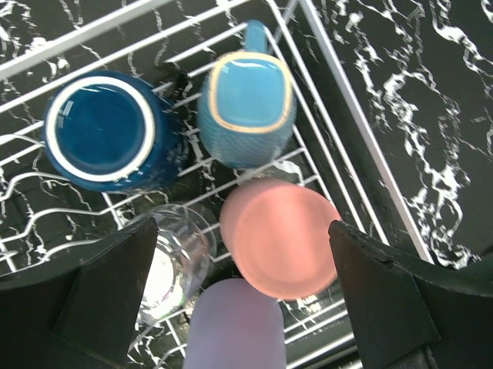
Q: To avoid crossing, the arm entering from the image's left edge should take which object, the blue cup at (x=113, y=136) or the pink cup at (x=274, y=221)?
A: the blue cup
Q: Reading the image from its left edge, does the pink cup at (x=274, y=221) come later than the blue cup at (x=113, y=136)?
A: yes
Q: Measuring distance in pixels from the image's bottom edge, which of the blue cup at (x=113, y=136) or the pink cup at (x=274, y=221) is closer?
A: the pink cup
